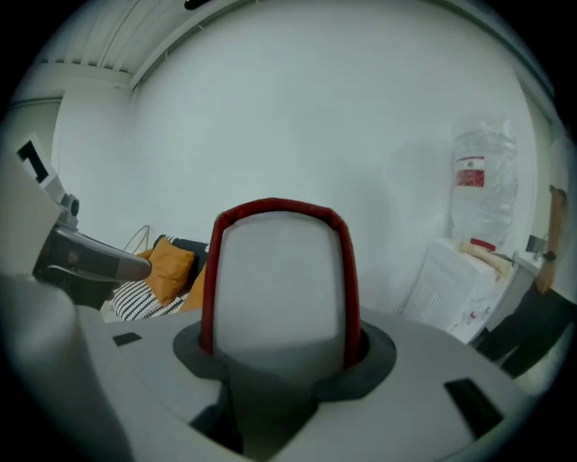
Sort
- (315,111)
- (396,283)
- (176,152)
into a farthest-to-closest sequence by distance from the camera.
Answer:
(176,152) → (396,283) → (315,111)

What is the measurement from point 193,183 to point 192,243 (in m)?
0.389

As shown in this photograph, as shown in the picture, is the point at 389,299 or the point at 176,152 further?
the point at 176,152

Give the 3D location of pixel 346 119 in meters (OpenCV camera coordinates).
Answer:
(0.226, -0.436, 0.411)

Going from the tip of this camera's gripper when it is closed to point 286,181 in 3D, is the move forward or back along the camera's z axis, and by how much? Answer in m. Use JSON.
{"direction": "forward", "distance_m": 0.454}

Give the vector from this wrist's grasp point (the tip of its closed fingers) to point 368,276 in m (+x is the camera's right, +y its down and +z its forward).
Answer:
(0.378, 0.148, 0.454)

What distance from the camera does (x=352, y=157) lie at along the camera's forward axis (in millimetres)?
450

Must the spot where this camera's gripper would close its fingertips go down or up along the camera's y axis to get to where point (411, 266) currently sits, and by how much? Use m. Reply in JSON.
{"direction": "down", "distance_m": 0.097}

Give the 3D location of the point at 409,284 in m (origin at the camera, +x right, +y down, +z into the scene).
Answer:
(0.579, 0.245, 0.497)

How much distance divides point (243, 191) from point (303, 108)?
458 millimetres

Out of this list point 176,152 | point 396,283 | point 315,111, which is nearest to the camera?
point 315,111

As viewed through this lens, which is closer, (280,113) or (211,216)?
(280,113)

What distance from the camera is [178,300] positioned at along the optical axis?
0.612 meters

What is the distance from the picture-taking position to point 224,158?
61.4 centimetres

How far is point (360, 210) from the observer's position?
49.9cm

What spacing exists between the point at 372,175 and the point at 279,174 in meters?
0.379

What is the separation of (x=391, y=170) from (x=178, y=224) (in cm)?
130.9

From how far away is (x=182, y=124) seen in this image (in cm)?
62.0

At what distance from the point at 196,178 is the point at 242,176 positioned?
1.129 ft

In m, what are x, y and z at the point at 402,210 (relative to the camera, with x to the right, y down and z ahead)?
(0.451, -0.088, 0.440)

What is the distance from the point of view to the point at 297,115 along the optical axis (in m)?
0.460

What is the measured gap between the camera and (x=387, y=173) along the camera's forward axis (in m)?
0.424

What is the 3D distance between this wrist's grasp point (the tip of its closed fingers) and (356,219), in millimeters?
507

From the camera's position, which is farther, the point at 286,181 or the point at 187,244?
the point at 187,244

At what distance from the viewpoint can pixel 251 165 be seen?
0.585 meters

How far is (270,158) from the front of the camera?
1.802 feet

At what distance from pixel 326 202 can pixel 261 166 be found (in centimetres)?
32.9
